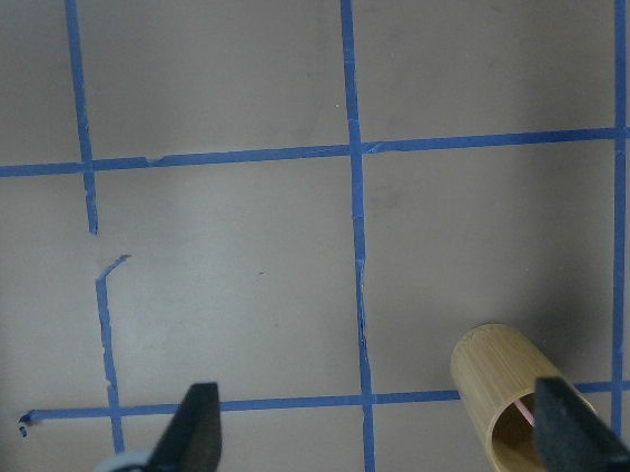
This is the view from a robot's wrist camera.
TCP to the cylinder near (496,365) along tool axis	241 mm
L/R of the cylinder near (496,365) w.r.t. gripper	right
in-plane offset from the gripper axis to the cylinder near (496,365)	116 mm to the right; 92 mm down
